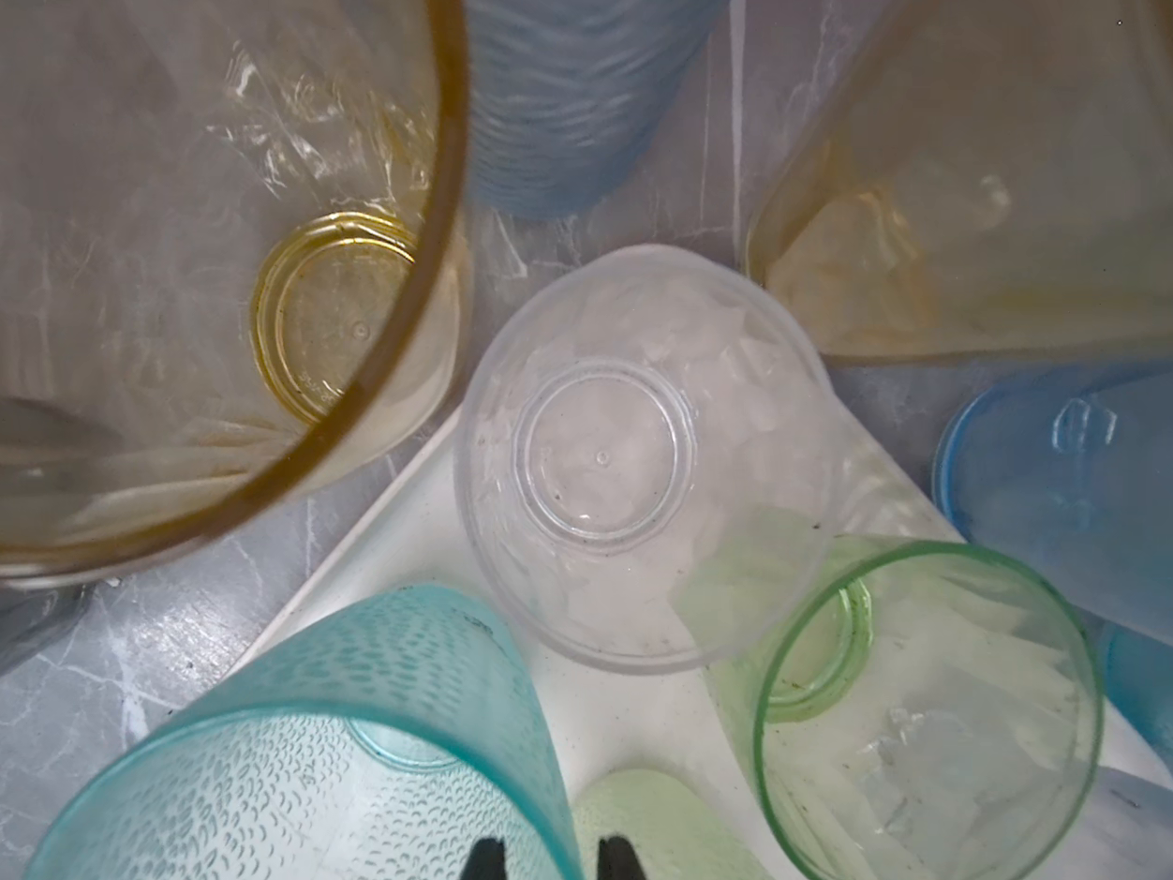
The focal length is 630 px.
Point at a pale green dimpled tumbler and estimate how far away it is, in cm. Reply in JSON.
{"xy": [242, 877], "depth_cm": 12.8}
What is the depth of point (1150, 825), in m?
0.134
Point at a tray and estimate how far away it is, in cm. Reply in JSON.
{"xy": [623, 722], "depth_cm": 20.4}
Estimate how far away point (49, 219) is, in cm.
18.2
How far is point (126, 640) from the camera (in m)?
0.195
